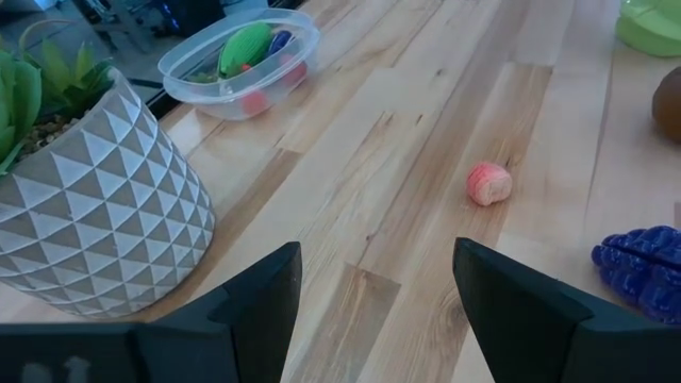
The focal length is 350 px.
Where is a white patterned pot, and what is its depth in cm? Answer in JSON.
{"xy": [108, 218], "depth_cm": 19.1}
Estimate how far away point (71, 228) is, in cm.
18.1
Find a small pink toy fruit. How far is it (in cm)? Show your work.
Position in the image: (487, 182)
Edges: (488, 163), (488, 204)
Apparent size = 204 - 163 = 41 px
Physical size ~ 2.8 cm
Depth = focal length * physical size / apparent size = 350 * 2.8 / 41 = 23.9 cm
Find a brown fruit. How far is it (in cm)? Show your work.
Position in the image: (663, 115)
Edges: (666, 76), (666, 135)
Apparent size = 135 - 76 = 59 px
Physical size ~ 4.0 cm
Depth = focal length * physical size / apparent size = 350 * 4.0 / 59 = 23.7 cm
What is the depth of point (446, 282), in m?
0.21
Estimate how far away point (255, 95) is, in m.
0.35
